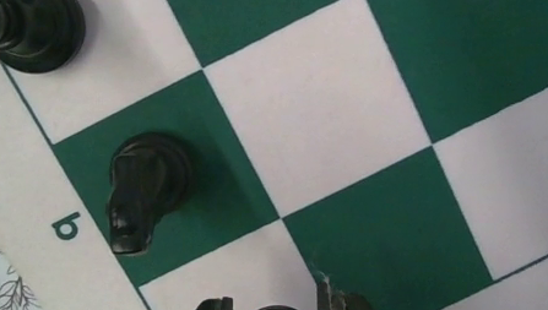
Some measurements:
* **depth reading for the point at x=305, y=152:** 0.115 metres.
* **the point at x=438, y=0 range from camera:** 0.110 metres.
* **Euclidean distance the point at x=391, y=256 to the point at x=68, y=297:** 0.074 metres.
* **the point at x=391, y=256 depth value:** 0.121 metres.
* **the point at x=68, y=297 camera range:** 0.120 metres.
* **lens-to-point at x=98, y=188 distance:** 0.115 metres.
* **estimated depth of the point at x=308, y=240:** 0.120 metres.
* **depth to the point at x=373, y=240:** 0.120 metres.
